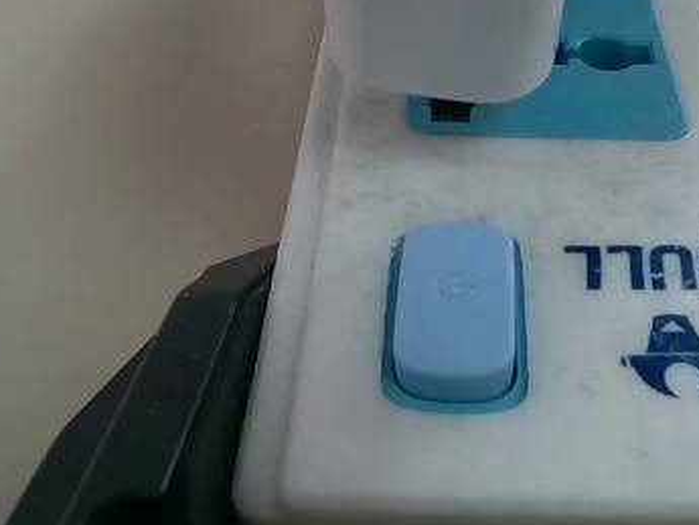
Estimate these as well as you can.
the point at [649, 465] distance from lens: 66 millimeters
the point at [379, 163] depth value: 90 millimeters
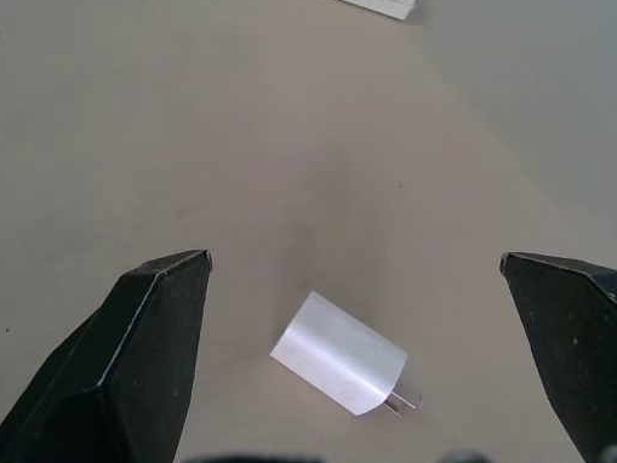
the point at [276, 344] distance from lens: 198 millimeters
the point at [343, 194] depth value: 263 millimeters
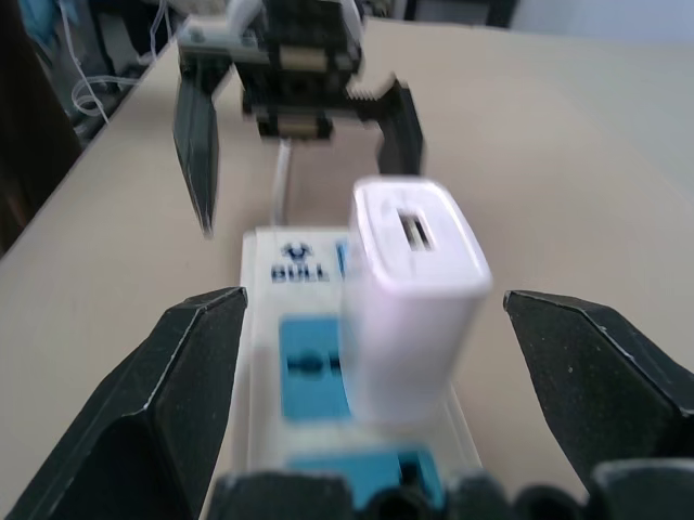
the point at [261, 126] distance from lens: 207 millimeters
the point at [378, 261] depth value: 90 millimeters
